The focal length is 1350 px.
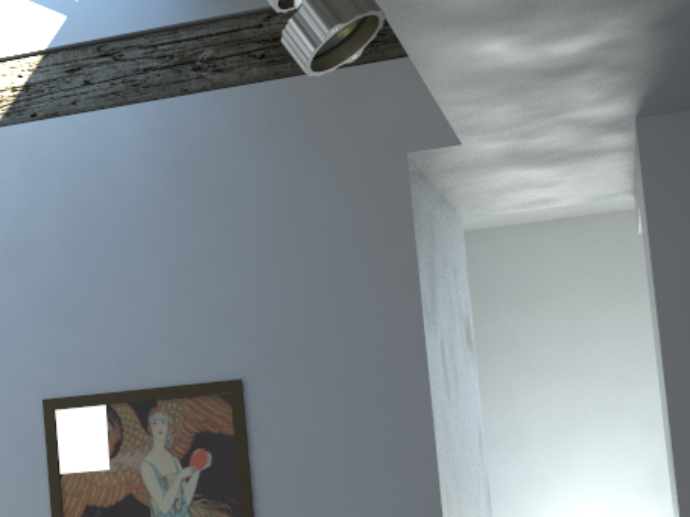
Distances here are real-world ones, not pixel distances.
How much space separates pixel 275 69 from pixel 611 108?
114 centimetres

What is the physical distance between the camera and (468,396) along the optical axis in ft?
18.0

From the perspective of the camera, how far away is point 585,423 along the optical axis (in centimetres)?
1061

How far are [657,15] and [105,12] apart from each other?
2.18 metres

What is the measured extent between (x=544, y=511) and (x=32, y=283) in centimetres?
669

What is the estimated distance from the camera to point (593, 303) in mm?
10702

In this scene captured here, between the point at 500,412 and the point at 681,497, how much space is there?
6.53m

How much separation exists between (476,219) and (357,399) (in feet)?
20.0

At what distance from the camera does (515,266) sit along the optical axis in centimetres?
1086

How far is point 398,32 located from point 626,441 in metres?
7.84

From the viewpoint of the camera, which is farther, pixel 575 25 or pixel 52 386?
pixel 52 386

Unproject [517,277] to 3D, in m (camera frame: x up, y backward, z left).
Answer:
(-0.16, -10.84, -1.34)

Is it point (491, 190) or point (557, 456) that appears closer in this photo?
point (491, 190)

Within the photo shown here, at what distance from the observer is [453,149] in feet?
14.9

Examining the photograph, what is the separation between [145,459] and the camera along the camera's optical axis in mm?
4577

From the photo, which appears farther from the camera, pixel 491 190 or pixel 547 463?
pixel 547 463

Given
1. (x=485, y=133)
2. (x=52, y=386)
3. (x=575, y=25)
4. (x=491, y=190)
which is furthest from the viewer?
(x=491, y=190)

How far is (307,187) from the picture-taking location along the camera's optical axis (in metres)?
4.58

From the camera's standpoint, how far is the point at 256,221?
15.1 feet

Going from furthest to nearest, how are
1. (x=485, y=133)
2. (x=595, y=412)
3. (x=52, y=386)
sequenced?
(x=595, y=412) → (x=52, y=386) → (x=485, y=133)

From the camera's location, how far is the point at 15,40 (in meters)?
4.86

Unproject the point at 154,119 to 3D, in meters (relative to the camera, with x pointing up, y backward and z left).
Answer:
(0.49, -4.72, 0.67)

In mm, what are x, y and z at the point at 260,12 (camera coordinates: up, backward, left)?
(847, -4740, 296)
